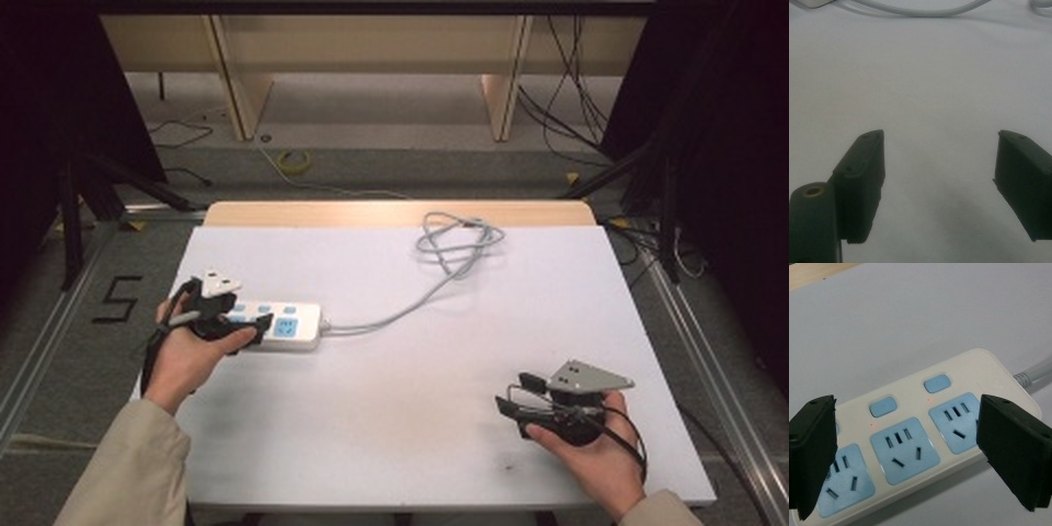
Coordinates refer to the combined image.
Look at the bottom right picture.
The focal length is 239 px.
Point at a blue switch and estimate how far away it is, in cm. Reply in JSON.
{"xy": [883, 407], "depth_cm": 16.4}
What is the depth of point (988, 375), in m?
0.17
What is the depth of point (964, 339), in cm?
22.7
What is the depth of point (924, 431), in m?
0.15
